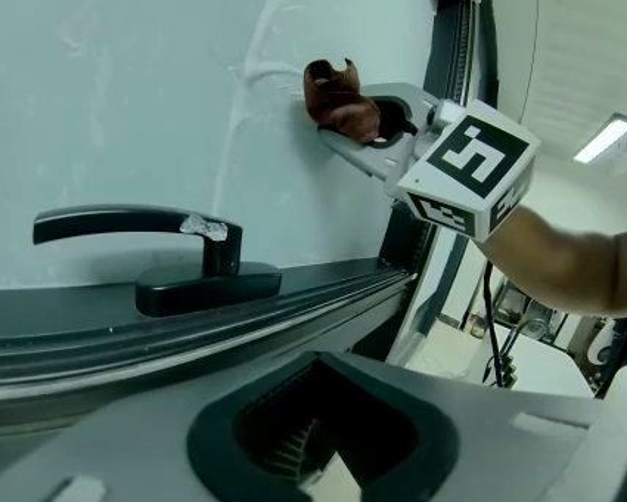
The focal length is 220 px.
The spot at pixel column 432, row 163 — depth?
roughly 13.9 cm
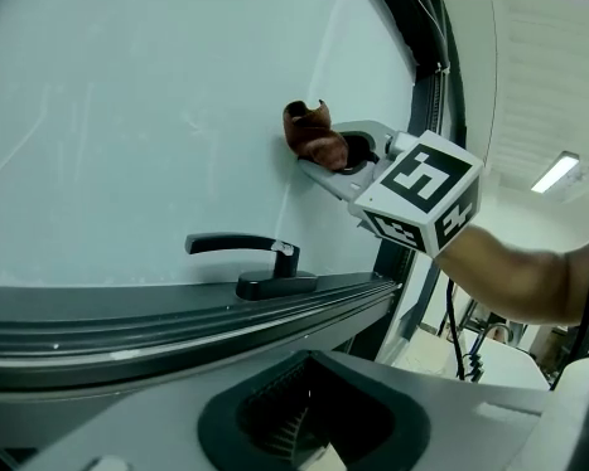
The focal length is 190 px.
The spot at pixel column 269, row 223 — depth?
roughly 24.8 cm
